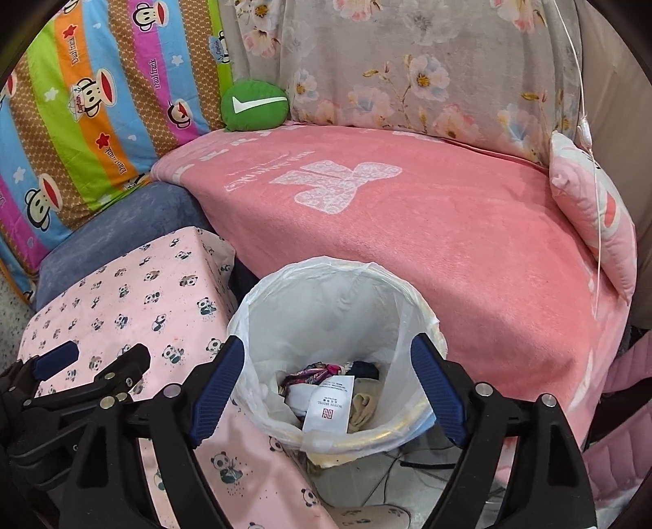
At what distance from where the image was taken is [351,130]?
88.7 cm

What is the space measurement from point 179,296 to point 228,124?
3.616 feet

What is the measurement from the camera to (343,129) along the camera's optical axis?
0.91m

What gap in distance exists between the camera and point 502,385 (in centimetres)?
29.2

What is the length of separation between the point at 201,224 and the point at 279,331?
638 mm

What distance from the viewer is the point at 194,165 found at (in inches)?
28.61

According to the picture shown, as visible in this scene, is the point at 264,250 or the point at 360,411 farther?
the point at 264,250

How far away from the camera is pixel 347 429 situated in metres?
0.34

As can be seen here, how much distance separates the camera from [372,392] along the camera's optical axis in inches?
15.13

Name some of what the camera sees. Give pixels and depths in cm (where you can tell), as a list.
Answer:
- round bin [261, 301]: 32.2 cm
- green cushion [255, 106]: 100.3 cm
- striped monkey-print quilt [82, 122]
- pink cushion [591, 220]
- white cord [587, 134]
- floral cover [408, 61]

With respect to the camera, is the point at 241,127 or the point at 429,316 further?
the point at 241,127

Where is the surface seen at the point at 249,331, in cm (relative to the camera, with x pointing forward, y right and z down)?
(29.3, -9.6, 7.0)

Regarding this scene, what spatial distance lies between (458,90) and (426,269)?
2.332 feet

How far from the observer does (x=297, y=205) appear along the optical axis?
17.55 inches

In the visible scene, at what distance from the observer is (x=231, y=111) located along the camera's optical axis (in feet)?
3.31

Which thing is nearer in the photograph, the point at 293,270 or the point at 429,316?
the point at 429,316

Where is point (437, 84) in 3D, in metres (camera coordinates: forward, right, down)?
(0.610, 0.368, -0.635)

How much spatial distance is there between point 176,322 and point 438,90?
0.96m
